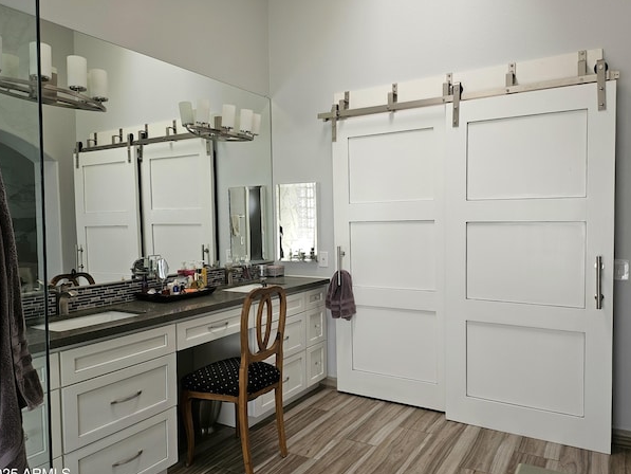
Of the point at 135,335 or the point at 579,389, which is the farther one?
the point at 579,389

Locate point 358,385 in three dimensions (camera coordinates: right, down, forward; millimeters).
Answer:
(317, 1084, 3520)

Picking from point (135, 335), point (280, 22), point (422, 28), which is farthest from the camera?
point (280, 22)

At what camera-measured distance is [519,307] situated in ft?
9.39

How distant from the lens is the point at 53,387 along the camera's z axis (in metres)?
1.86

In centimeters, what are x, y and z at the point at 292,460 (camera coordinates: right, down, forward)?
(-12, 120, 260)

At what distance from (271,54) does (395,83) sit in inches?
46.0

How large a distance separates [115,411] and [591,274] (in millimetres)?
2514

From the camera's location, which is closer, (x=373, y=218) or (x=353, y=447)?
(x=353, y=447)

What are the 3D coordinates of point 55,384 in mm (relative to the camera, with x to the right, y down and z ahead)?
(-993, 564, 1862)

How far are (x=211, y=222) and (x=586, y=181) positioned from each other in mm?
2333

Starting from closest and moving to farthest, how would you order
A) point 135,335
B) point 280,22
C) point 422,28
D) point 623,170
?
point 135,335 < point 623,170 < point 422,28 < point 280,22

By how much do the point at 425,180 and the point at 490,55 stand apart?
2.82 feet

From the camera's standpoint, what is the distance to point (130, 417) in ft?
7.12

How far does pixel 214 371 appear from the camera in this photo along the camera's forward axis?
255 centimetres

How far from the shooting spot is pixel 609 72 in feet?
8.43

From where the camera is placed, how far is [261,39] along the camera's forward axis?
153 inches

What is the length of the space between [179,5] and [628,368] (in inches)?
137

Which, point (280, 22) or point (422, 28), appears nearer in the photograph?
point (422, 28)

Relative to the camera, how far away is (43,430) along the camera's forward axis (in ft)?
4.37

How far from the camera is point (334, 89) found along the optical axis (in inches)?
143

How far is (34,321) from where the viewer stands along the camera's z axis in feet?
4.26

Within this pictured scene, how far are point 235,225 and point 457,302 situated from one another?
5.44ft
